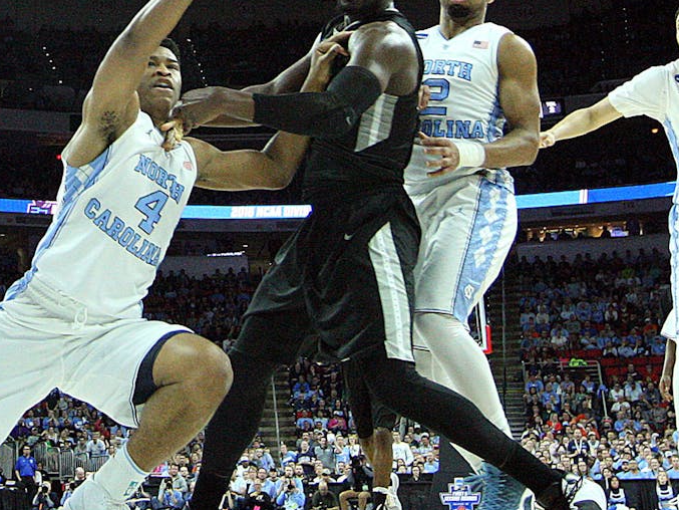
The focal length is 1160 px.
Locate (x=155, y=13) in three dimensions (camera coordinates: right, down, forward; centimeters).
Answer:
(-55, -73, 346)

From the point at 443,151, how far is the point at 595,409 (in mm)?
20040

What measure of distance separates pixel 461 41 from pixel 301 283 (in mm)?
1367

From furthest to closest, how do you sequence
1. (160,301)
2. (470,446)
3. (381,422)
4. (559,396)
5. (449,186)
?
(160,301) → (559,396) → (381,422) → (449,186) → (470,446)

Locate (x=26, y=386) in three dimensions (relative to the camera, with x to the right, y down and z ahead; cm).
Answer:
(-103, 43, 376)

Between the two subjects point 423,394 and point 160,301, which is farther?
point 160,301

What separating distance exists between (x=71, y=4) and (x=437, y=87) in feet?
88.7

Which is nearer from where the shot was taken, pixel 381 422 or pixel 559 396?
pixel 381 422

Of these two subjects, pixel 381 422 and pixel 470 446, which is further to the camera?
pixel 381 422

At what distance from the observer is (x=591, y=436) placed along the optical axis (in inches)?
781

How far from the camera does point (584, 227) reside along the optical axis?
31.1m

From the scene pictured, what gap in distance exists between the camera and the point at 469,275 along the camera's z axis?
4526 mm

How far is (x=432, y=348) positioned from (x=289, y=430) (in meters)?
20.8

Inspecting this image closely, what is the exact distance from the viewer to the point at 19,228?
30149 millimetres

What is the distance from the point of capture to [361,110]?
12.4 ft

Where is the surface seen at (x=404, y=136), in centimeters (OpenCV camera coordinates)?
(23, -43, 428)

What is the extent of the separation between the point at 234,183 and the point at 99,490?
1.23 metres

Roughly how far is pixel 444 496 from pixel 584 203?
43.0 feet

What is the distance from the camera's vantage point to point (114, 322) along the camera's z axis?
3940 millimetres

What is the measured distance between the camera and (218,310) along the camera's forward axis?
2694 cm

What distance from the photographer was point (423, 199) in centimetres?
479

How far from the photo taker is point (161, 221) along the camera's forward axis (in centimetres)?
402

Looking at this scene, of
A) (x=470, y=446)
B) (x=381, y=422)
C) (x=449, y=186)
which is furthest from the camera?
(x=381, y=422)
